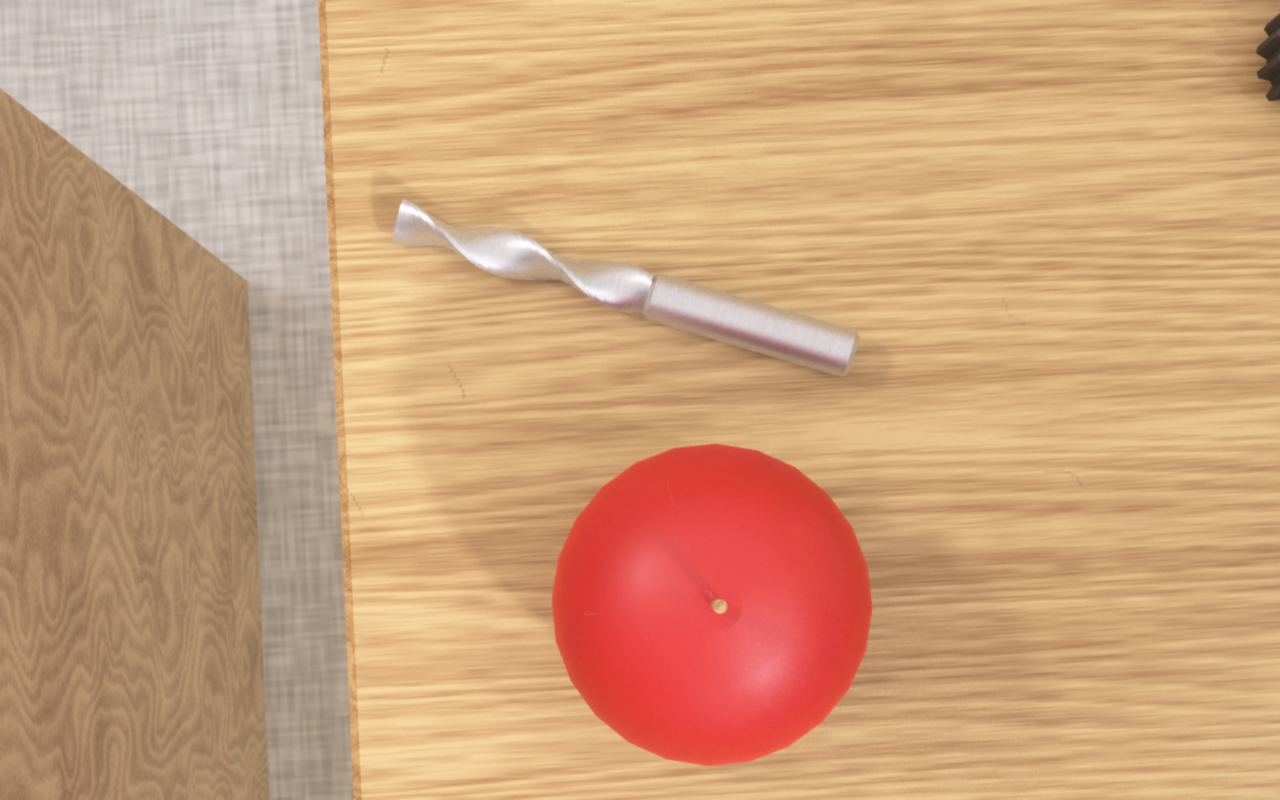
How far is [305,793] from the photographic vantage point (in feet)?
4.484

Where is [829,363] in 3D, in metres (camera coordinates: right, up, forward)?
(0.040, 0.008, 0.444)

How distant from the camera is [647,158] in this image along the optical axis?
1.497 ft

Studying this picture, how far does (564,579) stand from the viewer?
40.8 centimetres

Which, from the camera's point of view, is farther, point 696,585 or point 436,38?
point 436,38

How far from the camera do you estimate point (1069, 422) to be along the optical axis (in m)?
0.452

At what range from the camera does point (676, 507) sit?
15.62 inches

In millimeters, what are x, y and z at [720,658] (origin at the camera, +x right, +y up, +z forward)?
(15, -48, 390)

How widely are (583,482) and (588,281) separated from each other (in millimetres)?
43

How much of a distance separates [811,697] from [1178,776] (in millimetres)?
97

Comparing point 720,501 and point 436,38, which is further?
point 436,38

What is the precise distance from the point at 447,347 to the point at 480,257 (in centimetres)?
2.1

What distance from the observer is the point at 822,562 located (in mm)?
398

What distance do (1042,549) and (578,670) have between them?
110 millimetres

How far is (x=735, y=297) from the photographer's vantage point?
0.446 m

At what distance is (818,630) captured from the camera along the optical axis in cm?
39.5

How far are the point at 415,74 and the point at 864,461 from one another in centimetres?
12.9

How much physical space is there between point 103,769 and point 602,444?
22.34 inches

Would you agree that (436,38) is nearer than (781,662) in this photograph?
No

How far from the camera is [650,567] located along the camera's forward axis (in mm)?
393

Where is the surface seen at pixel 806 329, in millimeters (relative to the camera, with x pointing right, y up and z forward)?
(35, 15, 443)
